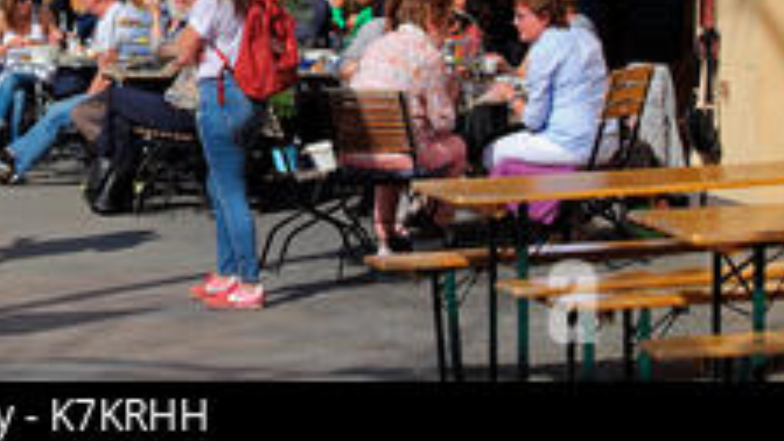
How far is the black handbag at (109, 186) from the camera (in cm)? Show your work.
Edges: (106, 158), (106, 215)
Real span ≈ 31.2 cm
Apparent span = 215 - 158 = 57 px
Focal length ≈ 2690 px
Distance from the camera = focal length * real span / apparent span = 2690 * 31.2 / 57 = 1472.4 cm
